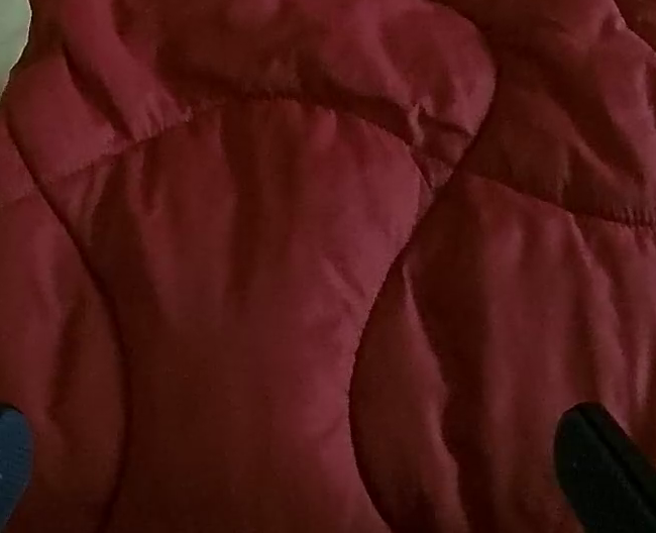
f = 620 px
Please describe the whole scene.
A dark red quilted item with curved stitching lines and soft wrinkles fills nearly the whole view. A gripper's finger tips show at the lower left and lower right, the left one blue and the right one black. A small patch of something pale is visible in the top left corner.

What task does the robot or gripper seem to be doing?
It seems to be reaching toward a piece of quilted fabric, perhaps to handle it.

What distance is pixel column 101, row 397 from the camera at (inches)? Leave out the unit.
6.3

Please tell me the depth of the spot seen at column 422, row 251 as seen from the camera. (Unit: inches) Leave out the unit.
6.9

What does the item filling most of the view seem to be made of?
Soft, padded fabric with stitching

